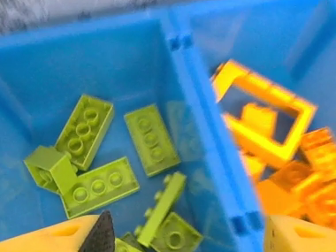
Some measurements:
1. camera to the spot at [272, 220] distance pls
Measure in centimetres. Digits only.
8.6
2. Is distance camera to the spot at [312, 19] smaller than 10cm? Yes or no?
no
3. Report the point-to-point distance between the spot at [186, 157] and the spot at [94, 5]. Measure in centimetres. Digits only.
15.1
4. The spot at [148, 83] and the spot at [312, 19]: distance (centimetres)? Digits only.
16.7
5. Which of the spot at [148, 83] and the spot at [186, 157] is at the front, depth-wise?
spot at [186, 157]
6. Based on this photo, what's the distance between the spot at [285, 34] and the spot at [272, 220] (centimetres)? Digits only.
28.3
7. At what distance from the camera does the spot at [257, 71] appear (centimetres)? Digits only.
38.0
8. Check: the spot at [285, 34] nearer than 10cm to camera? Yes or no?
no
